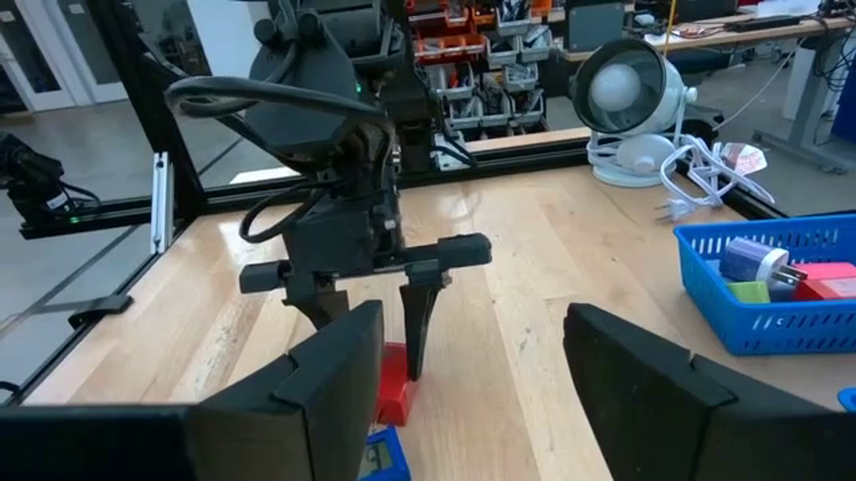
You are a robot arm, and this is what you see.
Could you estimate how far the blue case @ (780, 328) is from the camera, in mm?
295mm
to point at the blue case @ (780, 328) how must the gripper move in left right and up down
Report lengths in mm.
Right: 230mm and down: 105mm
